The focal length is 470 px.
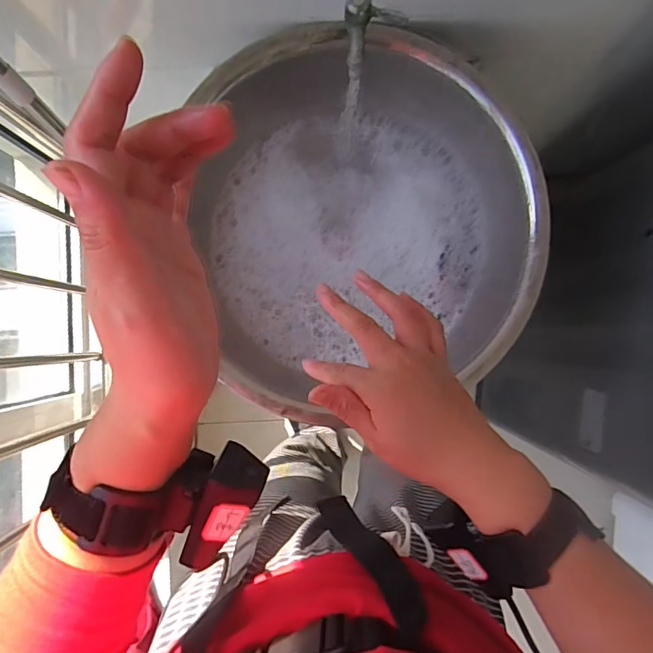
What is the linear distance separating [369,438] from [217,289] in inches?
21.03

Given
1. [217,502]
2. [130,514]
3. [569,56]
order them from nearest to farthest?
1. [130,514]
2. [217,502]
3. [569,56]

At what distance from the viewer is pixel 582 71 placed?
0.863 m

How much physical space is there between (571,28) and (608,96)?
13.9 centimetres

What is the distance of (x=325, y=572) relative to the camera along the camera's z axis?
0.362 m

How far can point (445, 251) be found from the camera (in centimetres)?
80.6

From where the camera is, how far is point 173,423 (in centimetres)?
21.1

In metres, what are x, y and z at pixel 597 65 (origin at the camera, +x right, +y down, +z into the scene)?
(0.491, -0.472, 0.847)

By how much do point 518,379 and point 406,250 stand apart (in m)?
0.616

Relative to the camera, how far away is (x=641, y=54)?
0.801 metres

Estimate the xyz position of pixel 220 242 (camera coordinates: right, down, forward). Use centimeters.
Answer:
(-18.1, -14.2, 79.6)

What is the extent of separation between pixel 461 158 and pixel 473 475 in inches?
25.52

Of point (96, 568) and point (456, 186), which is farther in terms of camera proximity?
point (456, 186)

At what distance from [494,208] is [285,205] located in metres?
0.351

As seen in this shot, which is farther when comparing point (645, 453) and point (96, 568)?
point (645, 453)

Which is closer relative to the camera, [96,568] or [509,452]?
[96,568]

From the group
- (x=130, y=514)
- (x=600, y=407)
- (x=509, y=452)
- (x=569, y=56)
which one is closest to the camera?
(x=130, y=514)

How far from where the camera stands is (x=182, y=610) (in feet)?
1.434

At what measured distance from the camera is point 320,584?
34.7cm

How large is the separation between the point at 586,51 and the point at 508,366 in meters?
0.725

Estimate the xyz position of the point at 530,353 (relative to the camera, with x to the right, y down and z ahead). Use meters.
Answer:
(0.499, 0.067, 1.145)

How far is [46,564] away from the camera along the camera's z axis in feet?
0.732

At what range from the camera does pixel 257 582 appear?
38.0cm
